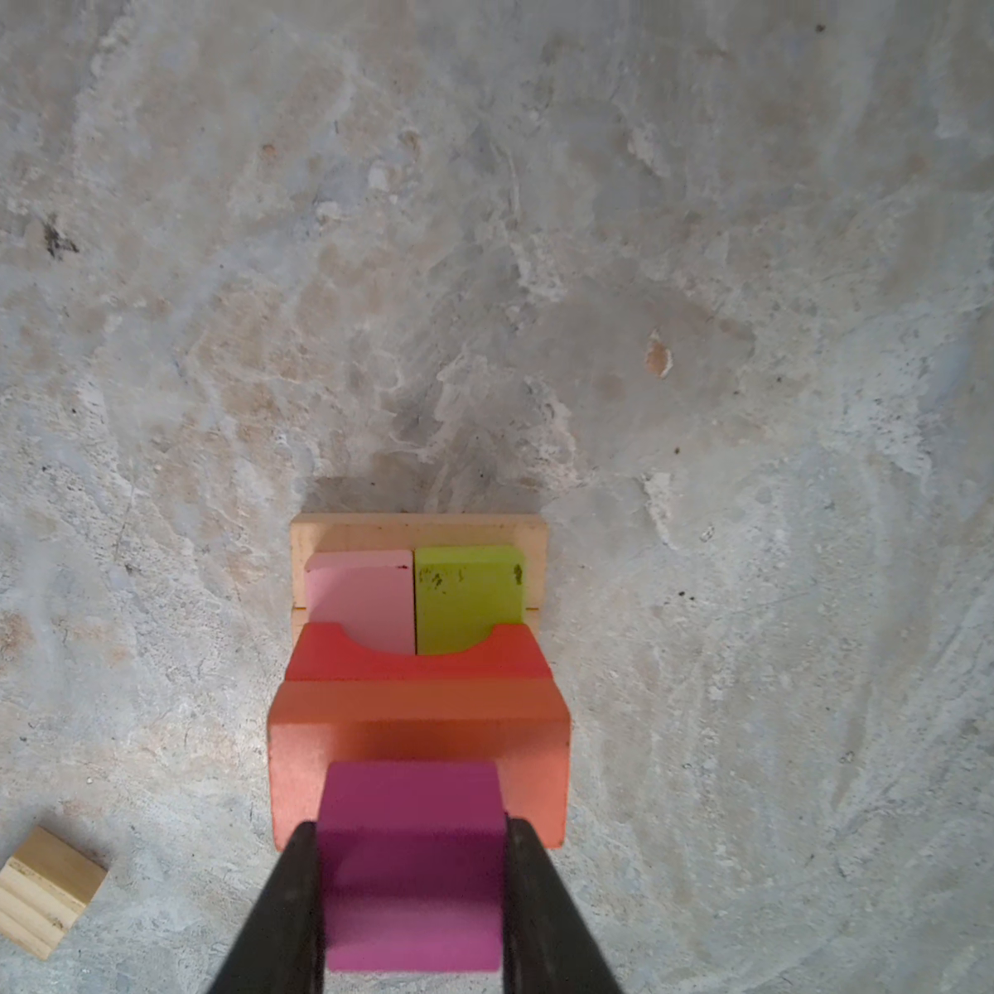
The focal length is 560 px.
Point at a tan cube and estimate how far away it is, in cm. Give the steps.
Position in the image: (48, 881)
Edge pixels: (3, 868), (77, 918)
Span in the image = √((77 - 3)² + (918 - 868)²) = 89 px
True span ≈ 2.9 cm
Depth = focal length · true span / span in the image = 560 · 2.9 / 89 = 18.2 cm
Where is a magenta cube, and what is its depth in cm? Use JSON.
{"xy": [412, 826], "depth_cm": 8.6}
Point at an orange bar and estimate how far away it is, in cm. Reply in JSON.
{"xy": [330, 719], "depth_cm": 10.9}
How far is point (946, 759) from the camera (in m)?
0.196
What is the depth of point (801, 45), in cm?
14.8
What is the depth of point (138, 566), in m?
0.179
